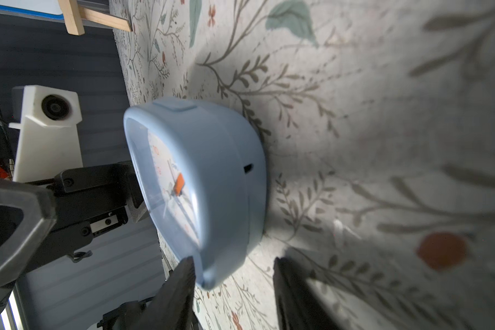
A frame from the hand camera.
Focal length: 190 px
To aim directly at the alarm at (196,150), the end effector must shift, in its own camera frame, up.
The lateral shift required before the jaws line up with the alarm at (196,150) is 1.7 cm to the left.
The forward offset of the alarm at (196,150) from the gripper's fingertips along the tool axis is 0.5 cm.
